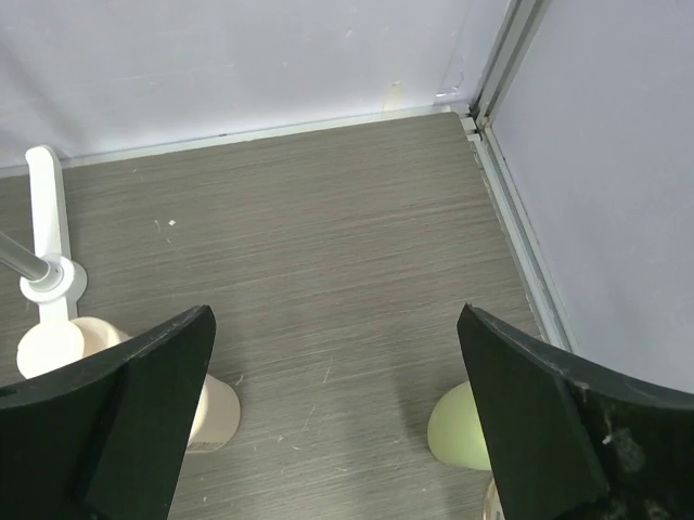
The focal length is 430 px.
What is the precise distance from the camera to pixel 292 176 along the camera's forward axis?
53.8 cm

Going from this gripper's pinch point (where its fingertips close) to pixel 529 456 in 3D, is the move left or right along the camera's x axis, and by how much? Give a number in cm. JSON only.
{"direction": "right", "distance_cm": 4.4}

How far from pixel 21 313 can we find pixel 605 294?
2.076ft

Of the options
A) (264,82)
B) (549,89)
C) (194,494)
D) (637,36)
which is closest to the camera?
(637,36)

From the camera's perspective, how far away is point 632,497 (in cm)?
6.3

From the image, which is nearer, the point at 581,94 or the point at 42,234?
the point at 581,94

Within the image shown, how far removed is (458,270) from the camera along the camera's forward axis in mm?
490

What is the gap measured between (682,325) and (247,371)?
40.1cm

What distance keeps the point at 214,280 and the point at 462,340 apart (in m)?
0.383

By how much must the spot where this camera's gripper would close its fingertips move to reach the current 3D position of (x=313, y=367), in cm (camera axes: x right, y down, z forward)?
(-2.6, 9.0, 29.7)

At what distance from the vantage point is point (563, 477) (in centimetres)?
7.9

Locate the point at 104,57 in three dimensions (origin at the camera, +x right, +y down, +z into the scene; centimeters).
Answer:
(-25.0, -21.9, 44.6)

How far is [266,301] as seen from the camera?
47.4 cm

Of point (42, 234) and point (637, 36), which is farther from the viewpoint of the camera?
point (42, 234)

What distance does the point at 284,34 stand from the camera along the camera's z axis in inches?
18.14

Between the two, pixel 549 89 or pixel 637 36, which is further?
pixel 549 89

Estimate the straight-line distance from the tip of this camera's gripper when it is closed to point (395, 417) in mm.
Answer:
314

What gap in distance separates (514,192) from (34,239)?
0.600 m

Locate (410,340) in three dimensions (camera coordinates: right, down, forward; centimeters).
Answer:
(7.4, 8.1, 45.8)

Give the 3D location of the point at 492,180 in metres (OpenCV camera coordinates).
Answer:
(0.198, -0.110, 0.554)

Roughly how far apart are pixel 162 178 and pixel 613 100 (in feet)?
1.641

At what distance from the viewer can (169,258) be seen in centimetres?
49.3

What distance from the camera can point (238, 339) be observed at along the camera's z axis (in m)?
0.457

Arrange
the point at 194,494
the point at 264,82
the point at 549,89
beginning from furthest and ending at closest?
the point at 264,82 → the point at 549,89 → the point at 194,494

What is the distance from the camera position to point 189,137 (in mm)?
569

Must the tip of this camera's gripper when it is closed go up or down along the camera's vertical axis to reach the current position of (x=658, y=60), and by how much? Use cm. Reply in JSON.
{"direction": "up", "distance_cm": 18.0}

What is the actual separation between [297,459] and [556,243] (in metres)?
0.385
